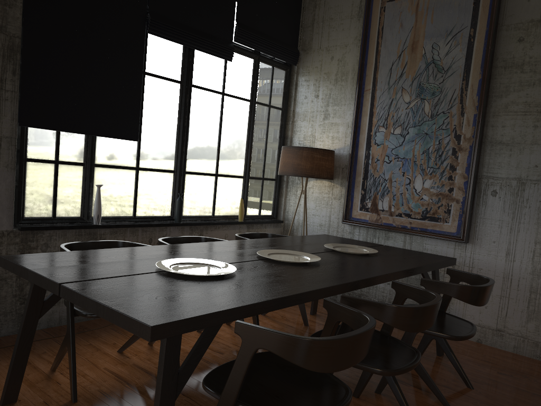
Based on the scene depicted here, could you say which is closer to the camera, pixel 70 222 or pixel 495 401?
pixel 495 401

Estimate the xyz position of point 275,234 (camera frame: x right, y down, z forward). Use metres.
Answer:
(0.06, 0.20, 5.45)

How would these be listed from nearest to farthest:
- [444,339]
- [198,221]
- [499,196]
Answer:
[444,339] → [499,196] → [198,221]

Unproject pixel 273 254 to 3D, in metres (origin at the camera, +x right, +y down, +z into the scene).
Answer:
(0.03, 0.30, 3.96)

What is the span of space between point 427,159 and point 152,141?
3226 mm

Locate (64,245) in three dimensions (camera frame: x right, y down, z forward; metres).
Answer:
(-1.58, 0.21, 3.59)

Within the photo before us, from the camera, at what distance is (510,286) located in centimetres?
508

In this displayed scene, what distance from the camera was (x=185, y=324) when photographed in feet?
6.83

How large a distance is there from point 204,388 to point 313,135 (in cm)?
495

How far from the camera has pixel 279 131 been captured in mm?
6916

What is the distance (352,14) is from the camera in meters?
6.30

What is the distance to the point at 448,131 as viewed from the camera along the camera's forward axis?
543 centimetres

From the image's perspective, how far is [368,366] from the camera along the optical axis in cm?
282

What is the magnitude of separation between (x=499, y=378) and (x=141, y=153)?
4.25 metres

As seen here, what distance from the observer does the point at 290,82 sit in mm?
6938

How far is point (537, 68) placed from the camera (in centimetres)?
489

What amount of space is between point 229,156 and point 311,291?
369cm

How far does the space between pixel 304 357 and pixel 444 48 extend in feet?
15.4

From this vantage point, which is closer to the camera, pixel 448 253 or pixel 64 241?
pixel 64 241

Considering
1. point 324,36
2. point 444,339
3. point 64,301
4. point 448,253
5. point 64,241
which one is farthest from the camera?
point 324,36

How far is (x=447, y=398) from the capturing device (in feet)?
12.4

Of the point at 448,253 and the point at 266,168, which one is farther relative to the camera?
the point at 266,168

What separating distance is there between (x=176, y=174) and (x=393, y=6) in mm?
3411
